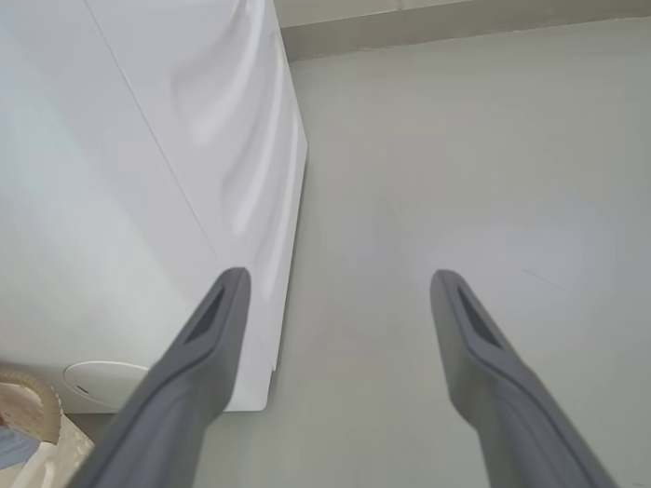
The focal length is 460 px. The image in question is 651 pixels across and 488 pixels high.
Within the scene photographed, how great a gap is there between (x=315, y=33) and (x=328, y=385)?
30.81 inches

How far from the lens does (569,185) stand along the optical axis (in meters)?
0.596

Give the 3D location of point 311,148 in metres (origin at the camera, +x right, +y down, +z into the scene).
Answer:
(-0.024, -0.163, 0.779)

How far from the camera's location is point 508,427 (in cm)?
7.0

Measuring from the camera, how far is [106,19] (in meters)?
0.231

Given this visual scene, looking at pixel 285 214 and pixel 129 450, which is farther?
pixel 285 214

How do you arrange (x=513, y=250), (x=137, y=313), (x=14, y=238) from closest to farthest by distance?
(x=14, y=238), (x=137, y=313), (x=513, y=250)

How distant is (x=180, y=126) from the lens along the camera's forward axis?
306 mm

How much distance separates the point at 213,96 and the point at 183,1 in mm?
72

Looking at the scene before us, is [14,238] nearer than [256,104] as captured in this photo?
Yes

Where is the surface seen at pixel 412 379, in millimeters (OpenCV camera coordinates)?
(86, 135, 450)

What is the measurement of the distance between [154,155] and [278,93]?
0.349 metres

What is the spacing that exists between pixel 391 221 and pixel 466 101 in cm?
31.5

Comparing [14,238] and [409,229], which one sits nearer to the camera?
[14,238]

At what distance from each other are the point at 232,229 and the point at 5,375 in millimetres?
222

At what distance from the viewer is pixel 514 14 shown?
2.958 ft

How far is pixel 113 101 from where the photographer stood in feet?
0.767

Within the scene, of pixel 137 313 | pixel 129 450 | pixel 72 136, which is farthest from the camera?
pixel 137 313

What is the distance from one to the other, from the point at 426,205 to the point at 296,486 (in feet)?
1.271

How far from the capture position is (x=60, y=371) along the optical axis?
0.383 metres

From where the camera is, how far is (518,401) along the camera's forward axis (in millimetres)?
72

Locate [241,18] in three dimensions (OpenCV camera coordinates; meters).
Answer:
(-0.085, -0.228, 0.458)

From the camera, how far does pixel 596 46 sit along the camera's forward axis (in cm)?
83.2
